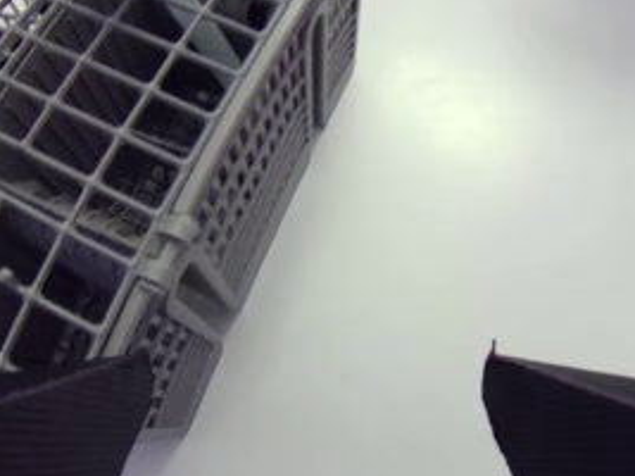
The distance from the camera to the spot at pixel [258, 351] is 23 cm.
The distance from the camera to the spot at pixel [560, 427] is 7 cm.
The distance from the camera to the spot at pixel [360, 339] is 23 cm.
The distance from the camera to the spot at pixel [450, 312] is 24 cm.
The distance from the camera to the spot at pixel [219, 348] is 22 cm.
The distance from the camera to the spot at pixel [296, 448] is 22 cm.
